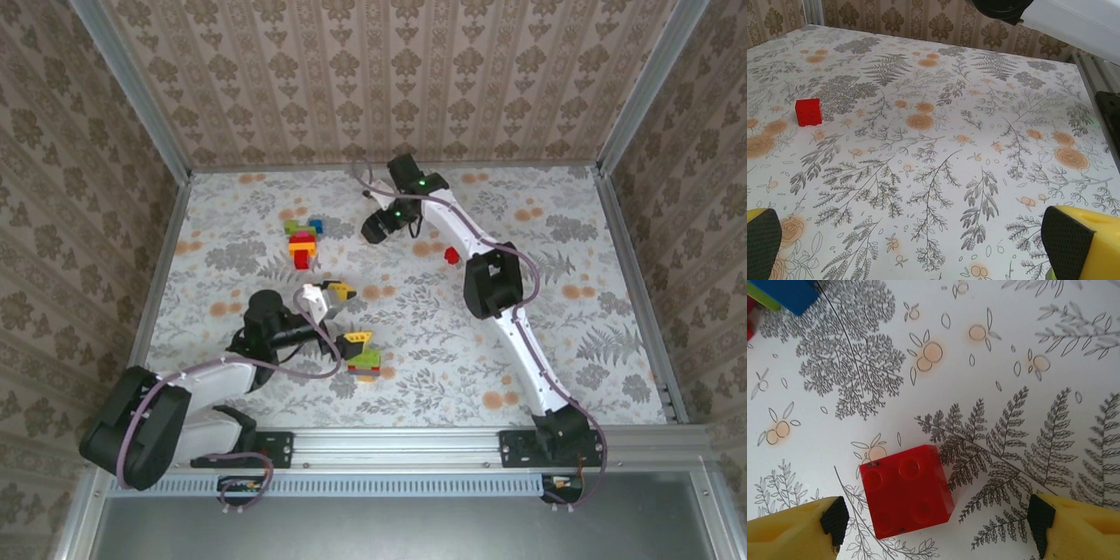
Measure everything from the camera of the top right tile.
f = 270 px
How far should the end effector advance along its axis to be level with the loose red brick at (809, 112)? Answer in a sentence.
The loose red brick at (809, 112) lies ahead of the gripper tips, along the gripper axis, by 26.7 centimeters.
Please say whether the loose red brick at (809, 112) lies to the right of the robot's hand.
nope
